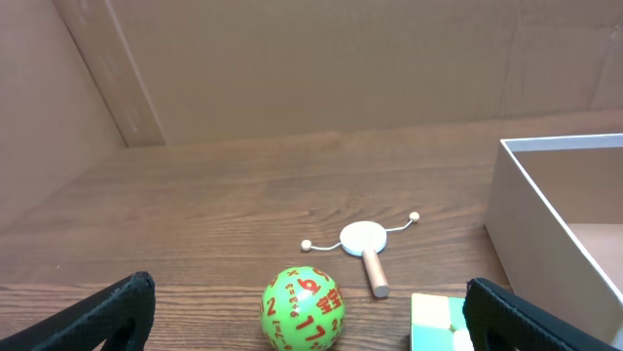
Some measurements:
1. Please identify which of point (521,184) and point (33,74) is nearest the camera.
Point (521,184) is closer to the camera.
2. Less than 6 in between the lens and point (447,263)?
no
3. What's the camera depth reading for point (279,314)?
8.6 in or so.
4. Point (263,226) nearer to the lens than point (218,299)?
no
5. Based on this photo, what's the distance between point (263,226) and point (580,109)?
22.8 in
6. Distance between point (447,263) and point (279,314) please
Around 7.0 in.
